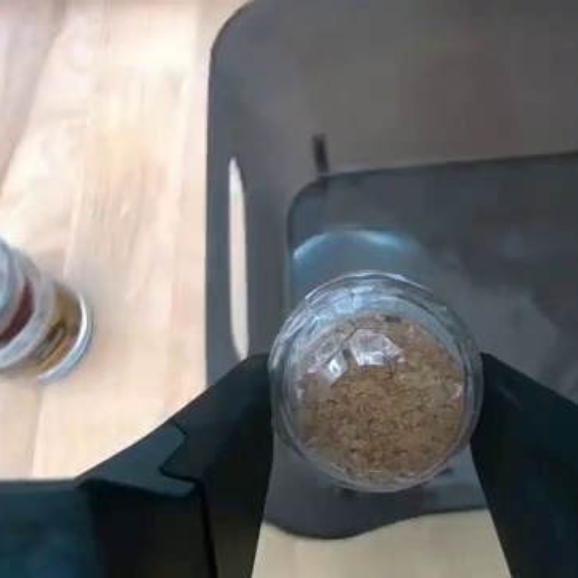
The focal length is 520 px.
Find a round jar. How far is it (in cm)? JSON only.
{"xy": [376, 378], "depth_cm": 8.7}
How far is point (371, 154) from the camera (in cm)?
20.7
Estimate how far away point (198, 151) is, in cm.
22.7
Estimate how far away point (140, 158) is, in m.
0.228
